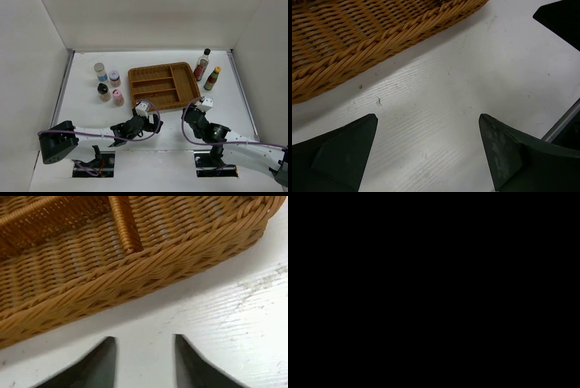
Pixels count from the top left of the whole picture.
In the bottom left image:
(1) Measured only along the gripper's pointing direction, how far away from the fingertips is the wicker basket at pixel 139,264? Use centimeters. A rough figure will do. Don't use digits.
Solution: eight centimetres
